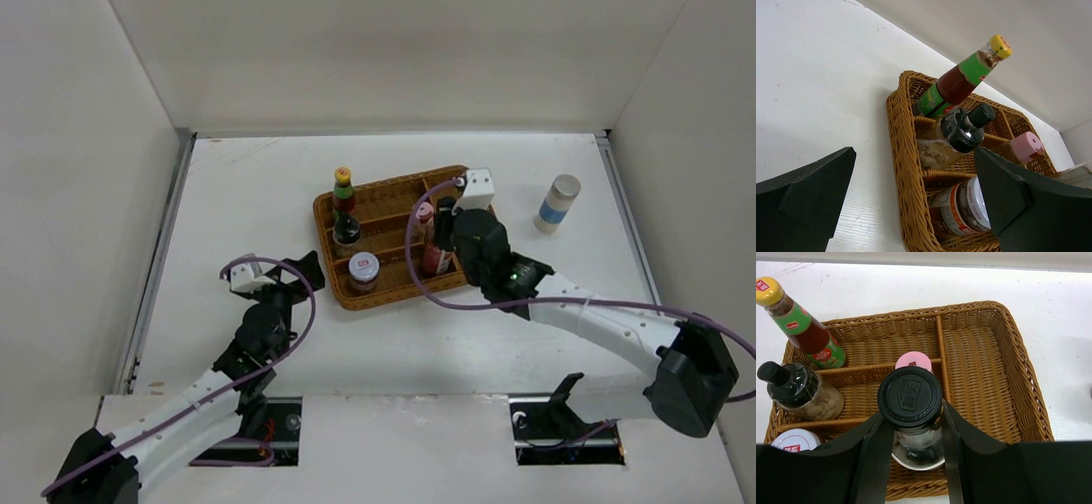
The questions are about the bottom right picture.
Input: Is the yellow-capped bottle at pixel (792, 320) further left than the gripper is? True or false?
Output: true
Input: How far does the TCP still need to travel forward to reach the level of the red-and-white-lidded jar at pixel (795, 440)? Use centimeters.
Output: 2.2 cm.
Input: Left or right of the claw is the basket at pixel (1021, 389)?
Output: Confirmed: right.
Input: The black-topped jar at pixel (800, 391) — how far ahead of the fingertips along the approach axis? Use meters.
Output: 0.077 m along the approach axis.
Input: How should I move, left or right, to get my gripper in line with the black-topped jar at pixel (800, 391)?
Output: Hmm, left.
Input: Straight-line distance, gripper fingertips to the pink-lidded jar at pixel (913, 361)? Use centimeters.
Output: About 12.3 cm straight-line.
